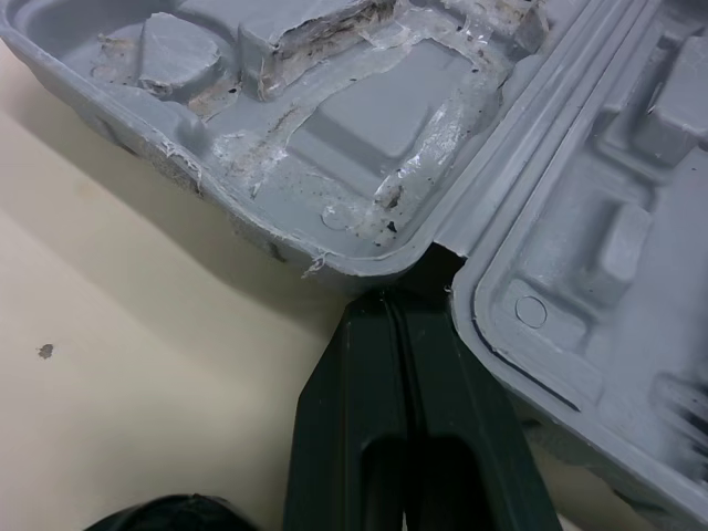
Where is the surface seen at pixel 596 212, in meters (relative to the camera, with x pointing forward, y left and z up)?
(0.111, -0.064, 0.015)

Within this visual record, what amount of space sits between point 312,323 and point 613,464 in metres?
0.06

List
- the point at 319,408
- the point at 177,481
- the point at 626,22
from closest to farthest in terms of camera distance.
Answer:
the point at 319,408 < the point at 177,481 < the point at 626,22

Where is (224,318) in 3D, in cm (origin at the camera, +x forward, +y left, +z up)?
(10.3, 3.0, -1.2)

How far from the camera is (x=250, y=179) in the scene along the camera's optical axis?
4.25 inches

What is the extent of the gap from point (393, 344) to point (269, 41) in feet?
0.28

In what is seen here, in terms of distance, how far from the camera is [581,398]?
0.237 feet

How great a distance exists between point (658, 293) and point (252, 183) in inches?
4.10

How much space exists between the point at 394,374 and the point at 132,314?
0.230ft

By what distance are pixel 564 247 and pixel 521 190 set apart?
0.068 feet

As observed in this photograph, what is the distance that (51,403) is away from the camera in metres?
0.09

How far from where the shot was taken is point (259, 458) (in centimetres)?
9.0

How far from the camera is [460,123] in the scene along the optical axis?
0.12 metres

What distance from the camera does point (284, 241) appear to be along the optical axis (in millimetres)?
83

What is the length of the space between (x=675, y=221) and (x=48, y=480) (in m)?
0.16

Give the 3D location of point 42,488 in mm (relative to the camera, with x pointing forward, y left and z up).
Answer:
(84, 60, -43)

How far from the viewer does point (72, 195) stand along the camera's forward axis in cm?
11.5

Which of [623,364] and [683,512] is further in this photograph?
[623,364]

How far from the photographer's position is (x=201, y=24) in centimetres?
12.0

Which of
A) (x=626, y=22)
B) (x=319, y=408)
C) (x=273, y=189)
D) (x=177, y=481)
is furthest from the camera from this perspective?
(x=626, y=22)

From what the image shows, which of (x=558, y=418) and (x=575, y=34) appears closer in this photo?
(x=558, y=418)

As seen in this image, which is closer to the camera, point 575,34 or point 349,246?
point 349,246

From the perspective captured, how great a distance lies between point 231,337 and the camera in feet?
0.33
